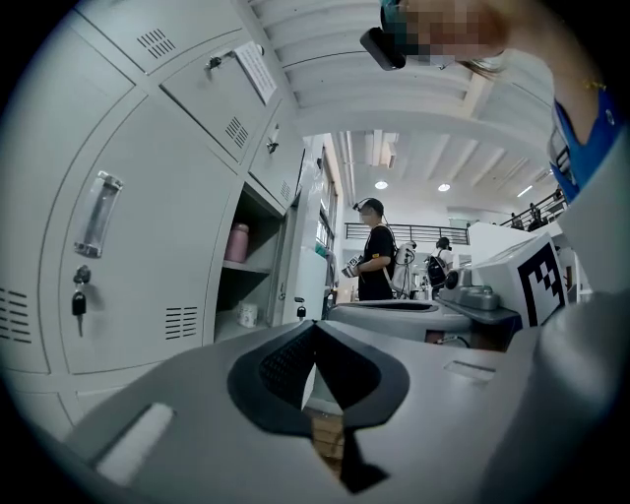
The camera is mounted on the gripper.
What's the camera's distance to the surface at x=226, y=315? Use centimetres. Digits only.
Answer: 51.5
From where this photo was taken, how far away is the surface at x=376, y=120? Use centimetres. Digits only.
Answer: 115.2
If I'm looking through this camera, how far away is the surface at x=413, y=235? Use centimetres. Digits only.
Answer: 528.8
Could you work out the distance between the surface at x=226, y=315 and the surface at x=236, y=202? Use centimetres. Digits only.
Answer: 45.0
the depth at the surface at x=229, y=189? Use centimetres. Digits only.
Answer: 31.1
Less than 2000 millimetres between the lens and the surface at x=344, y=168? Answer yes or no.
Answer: no
